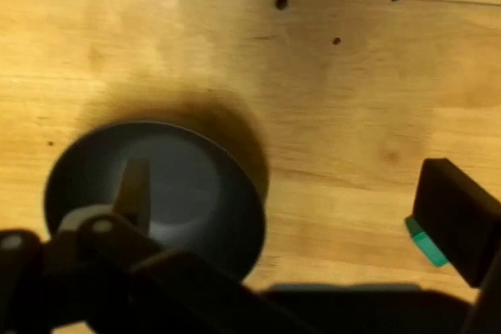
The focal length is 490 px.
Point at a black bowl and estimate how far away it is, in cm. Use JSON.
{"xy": [208, 220], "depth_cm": 43.9}
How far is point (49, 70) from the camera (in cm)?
41.5
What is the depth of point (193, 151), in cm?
41.8
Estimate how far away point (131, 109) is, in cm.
41.9
